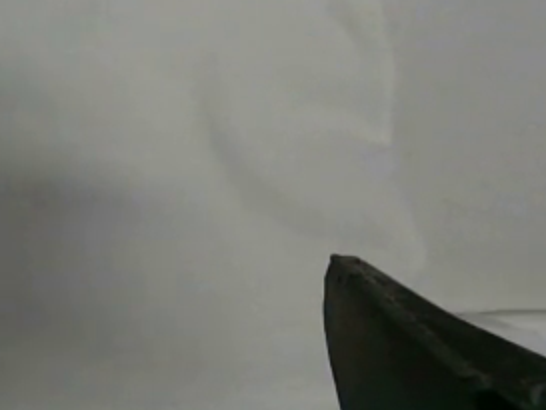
Roughly how much farther back than pixel (201, 273) is pixel (521, 183)? Give it in cm. roughly 4.6 centimeters
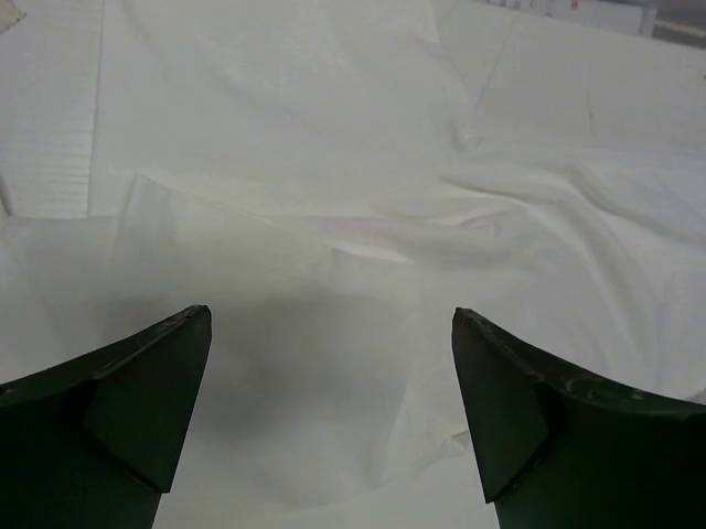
Roughly how much farther back than pixel (164, 219) is pixel (469, 55)? Give it in cm. roughly 5.4 centimeters
